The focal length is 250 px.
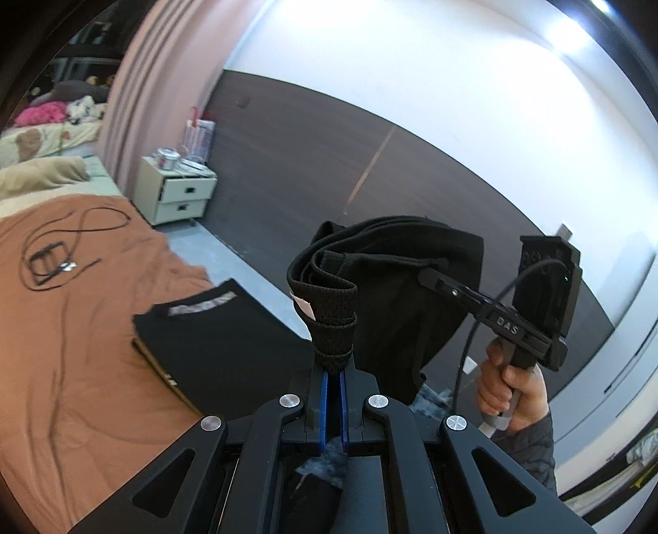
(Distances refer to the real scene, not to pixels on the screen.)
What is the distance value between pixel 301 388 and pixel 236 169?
1.524m

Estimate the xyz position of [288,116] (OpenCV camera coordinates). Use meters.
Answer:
(-0.220, -0.881, 1.112)

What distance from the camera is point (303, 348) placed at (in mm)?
503

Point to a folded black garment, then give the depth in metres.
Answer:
(222, 345), 0.422 metres

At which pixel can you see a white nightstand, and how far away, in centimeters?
(177, 193), 116.3 centimeters

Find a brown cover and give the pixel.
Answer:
(66,329)

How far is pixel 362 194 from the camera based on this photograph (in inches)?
44.03

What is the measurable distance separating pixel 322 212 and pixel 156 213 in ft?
3.084

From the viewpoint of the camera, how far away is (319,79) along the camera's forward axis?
99.7 centimetres

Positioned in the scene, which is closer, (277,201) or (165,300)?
(165,300)

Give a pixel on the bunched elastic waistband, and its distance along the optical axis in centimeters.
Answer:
(329, 296), 8.8 centimeters

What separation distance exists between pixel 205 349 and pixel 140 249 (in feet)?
1.393

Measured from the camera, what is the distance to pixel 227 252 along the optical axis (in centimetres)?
149.0

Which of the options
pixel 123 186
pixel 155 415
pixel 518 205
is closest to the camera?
pixel 155 415

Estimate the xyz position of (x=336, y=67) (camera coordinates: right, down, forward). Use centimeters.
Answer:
(3.5, -110.8, 94.5)

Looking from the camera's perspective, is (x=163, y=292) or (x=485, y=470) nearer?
(x=485, y=470)

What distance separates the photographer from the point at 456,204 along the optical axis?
98.4cm

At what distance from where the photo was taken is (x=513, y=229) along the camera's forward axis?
0.914 metres

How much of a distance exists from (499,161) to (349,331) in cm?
120.5

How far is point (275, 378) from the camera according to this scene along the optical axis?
41.8 cm

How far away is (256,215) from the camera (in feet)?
4.486
